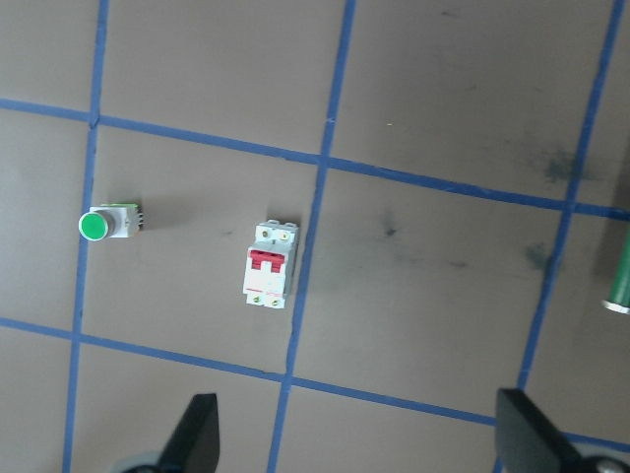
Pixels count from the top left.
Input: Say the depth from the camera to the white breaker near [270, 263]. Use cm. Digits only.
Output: 40.9
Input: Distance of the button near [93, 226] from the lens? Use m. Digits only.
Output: 0.419
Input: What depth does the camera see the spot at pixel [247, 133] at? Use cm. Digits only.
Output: 45.6
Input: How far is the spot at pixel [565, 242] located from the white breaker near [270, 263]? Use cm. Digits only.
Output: 29.1
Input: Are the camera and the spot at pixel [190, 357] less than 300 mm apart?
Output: No
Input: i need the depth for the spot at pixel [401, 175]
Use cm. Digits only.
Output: 45.2
